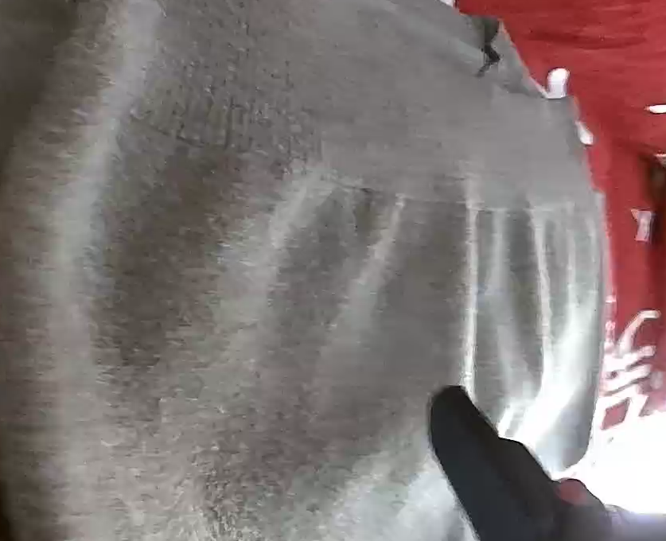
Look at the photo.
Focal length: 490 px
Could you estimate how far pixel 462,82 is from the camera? ~9.0 in.
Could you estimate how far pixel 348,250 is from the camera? ~6.0 in.
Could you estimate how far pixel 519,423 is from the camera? ~9.5 in.
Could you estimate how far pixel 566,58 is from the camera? ~13.0 in.
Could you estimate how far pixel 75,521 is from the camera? ~3.2 in.
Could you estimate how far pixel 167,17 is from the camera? ~4.7 in.
